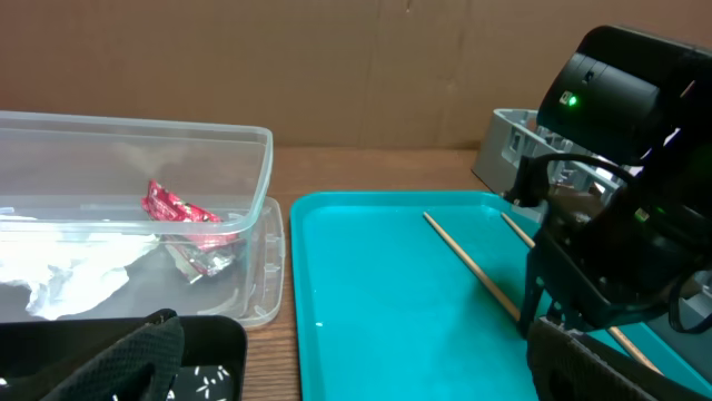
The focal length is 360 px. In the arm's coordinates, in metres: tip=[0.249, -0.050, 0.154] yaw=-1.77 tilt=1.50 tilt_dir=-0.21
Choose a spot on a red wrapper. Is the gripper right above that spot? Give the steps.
Red wrapper: at (164, 206)
Going straight down, the gripper lands: below the image
Error right in the image: about -0.182 m
Error up in the image: about 0.249 m
Image right, in the arm's axes = (cos(yaw), sin(yaw)) = (cos(-1.77), sin(-1.77)) = (-0.198, -0.980)
Image up, in the arm's axes = (-sin(yaw), cos(yaw)) = (0.980, -0.198)
Move = error right * image right + error up * image up = -0.182 * (-0.198, -0.980) + 0.249 * (0.980, -0.198) = (0.280, 0.129) m
New position = tip + move = (0.249, -0.050) + (0.280, 0.129) = (0.529, 0.079) m
Length of the move = sqrt(0.280^2 + 0.129^2) = 0.308 m
Lined up (within 0.02 m)? 0.308 >= 0.02, so no
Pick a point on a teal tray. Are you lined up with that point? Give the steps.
Teal tray: at (408, 335)
Going straight down, the gripper lands: below the image
Error right in the image: about 0.063 m
Error up in the image: about 0.135 m
Image right, in the arm's axes = (cos(yaw), sin(yaw)) = (cos(-1.77), sin(-1.77)) = (-0.198, -0.980)
Image up, in the arm's axes = (-sin(yaw), cos(yaw)) = (0.980, -0.198)
Move = error right * image right + error up * image up = 0.063 * (-0.198, -0.980) + 0.135 * (0.980, -0.198) = (0.120, -0.088) m
New position = tip + move = (0.249, -0.050) + (0.120, -0.088) = (0.369, -0.138) m
Length of the move = sqrt(0.120^2 + (-0.088)^2) = 0.149 m
Lined up (within 0.02 m)? 0.149 >= 0.02, so no
